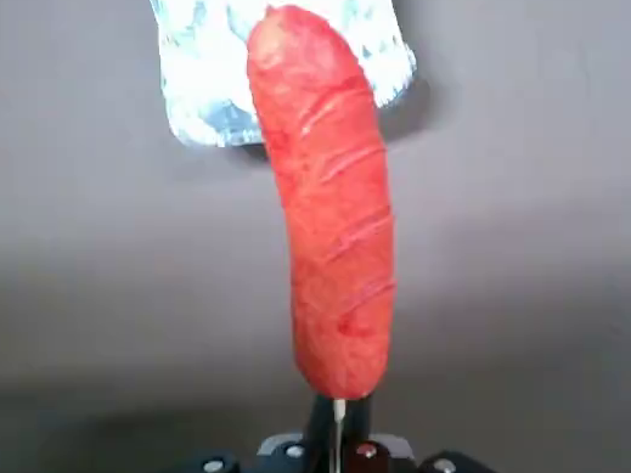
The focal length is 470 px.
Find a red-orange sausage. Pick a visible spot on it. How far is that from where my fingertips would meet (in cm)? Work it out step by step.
Where the fingertips would meet: pixel (345, 414), depth ≈ 15.6 cm
Red-orange sausage: pixel (313, 96), depth ≈ 9.7 cm
Forward = object depth − fingertip depth = 9.7 − 15.6 = -5.9 cm
Right of the fingertips ≈ -0.4 cm
Down from the fingertips ≈ -8.5 cm
Straight-line distance = √(forward² + right² + down²) = √((-5.9)² + (-0.4)² + (-8.5)²) = 10.4 cm
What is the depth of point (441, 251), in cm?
33.1
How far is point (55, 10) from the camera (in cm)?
33.9
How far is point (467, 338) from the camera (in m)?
0.341
